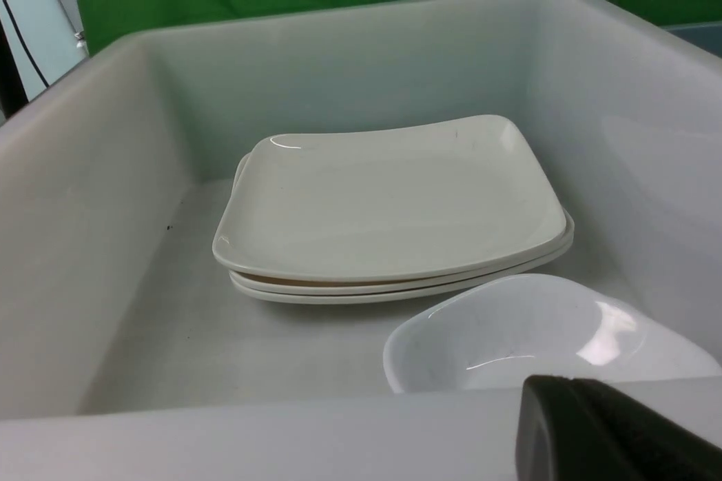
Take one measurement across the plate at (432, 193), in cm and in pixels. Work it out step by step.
Actual size ≈ 23.8 cm
Opposite edges: (221, 219), (551, 187)
Size in the image = √((551 - 221)² + (219 - 187)²) = 332 px
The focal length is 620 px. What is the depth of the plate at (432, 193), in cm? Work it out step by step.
Distance from the camera = focal length · actual size / size in the image = 620 · 23.8 / 332 = 44.4 cm
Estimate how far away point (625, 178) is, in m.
0.398
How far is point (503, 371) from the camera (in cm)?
31.3
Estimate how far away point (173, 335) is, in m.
0.405
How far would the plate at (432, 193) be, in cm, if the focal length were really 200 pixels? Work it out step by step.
Distance from the camera = focal length · actual size / size in the image = 200 · 23.8 / 332 = 14.3 cm
